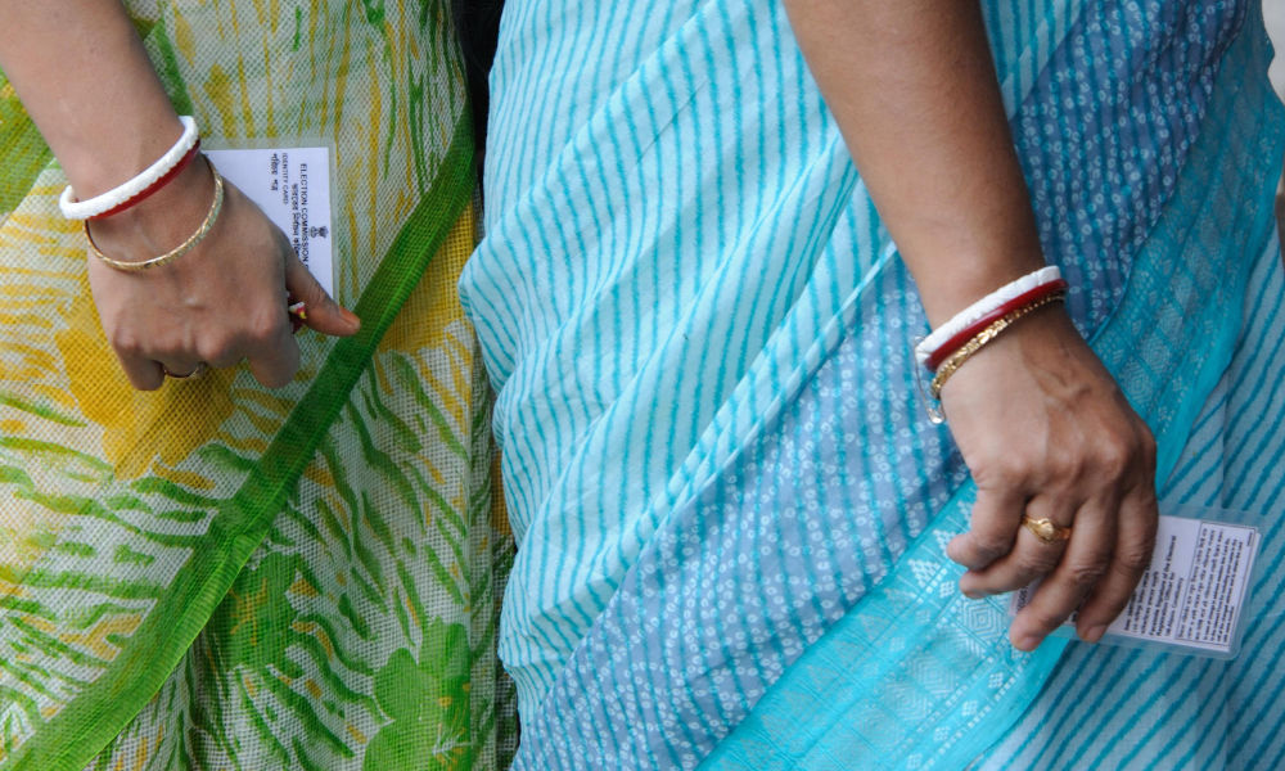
Input: I need the width of the gold bangle near (176, 249). No need to be exact.
Output: Somewhere near 2 inches.
Input: Need the closer of the gold bangle near (176, 249) and the white bangle near (983, 310) to the camera.
Output: The white bangle is nearer.
Input: How far is the red bangle near (991, 319) from me, looking through this camera? No need to be exact.
Output: Looks like 22 inches.
Input: What depth would a depth sensor at the camera report for the white paper card near (1186, 587)? No need to be exact.
Output: About 24 inches.
Input: Please work out how wide the white paper card near (1186, 587) is. No need to be exact.
Output: 2 inches, roughly.
Input: Which is largest, the white bangle near (983, 310) or the white paper card near (1186, 587)?
Output: The white paper card, in real size.
